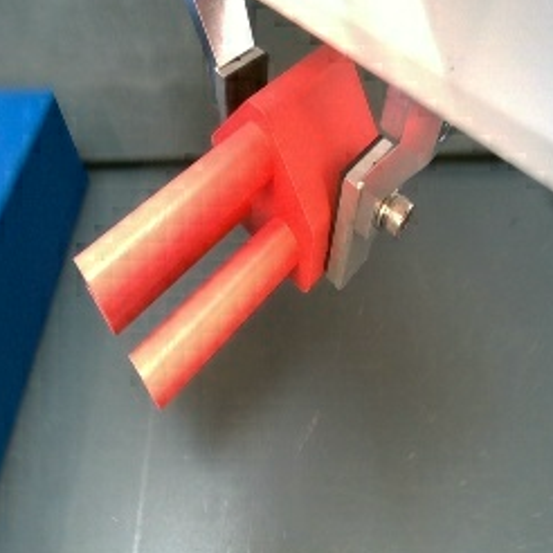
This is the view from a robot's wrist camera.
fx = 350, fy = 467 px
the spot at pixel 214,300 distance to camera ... 11 cm
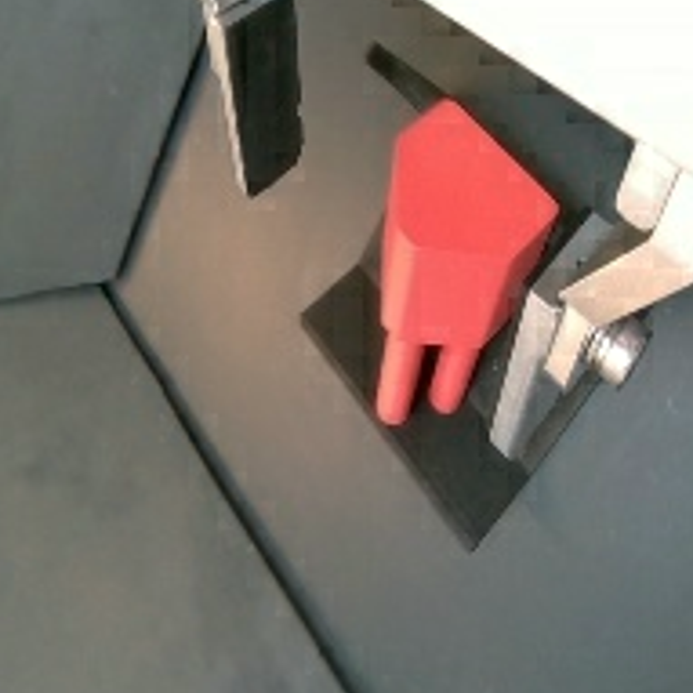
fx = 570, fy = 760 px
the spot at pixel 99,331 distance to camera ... 41 cm
